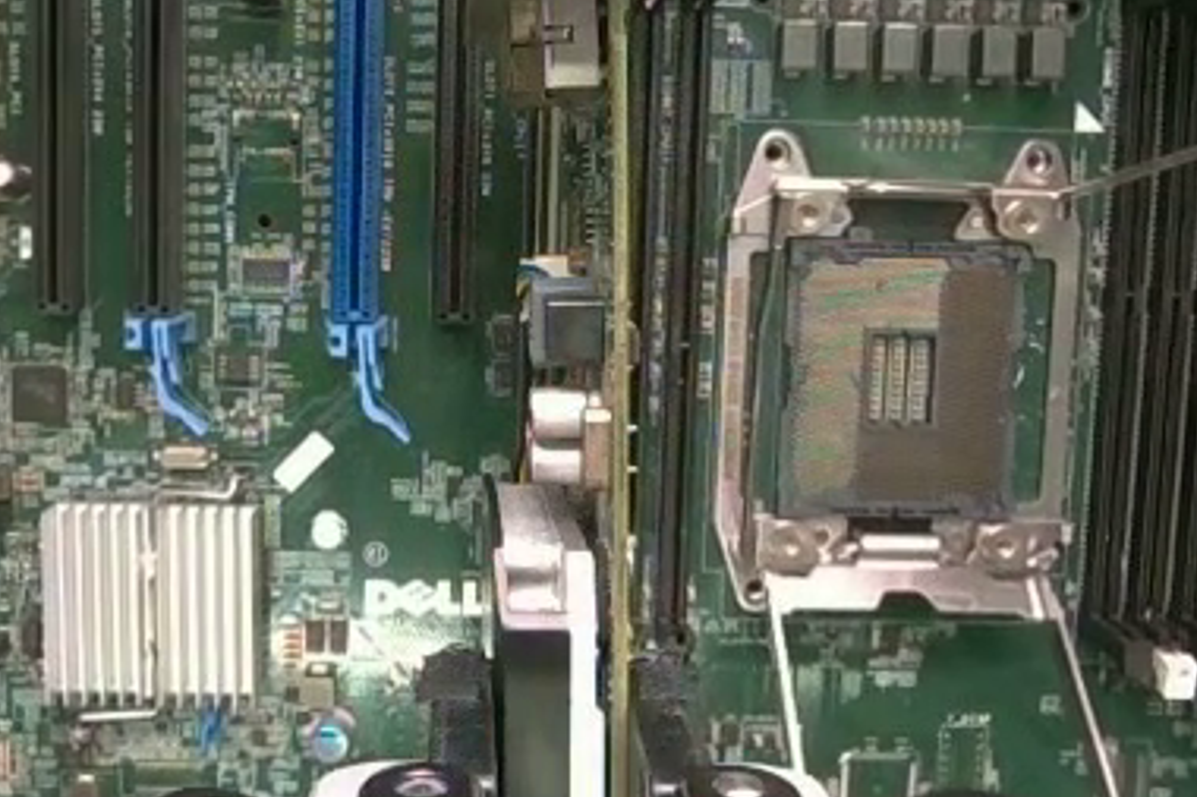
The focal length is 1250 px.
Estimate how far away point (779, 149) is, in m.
0.260
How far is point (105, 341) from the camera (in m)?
0.260
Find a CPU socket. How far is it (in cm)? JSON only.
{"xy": [902, 313], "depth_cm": 26.3}
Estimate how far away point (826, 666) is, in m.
0.271
